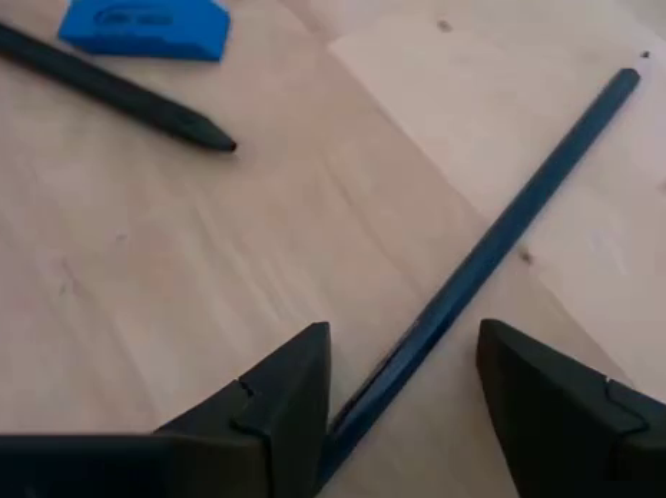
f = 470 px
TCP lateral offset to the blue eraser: Left 7.4 centimeters.
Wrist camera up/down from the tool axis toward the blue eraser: Up.
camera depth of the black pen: 13.0 centimeters.
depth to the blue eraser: 13.7 centimeters.
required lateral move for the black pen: Left.
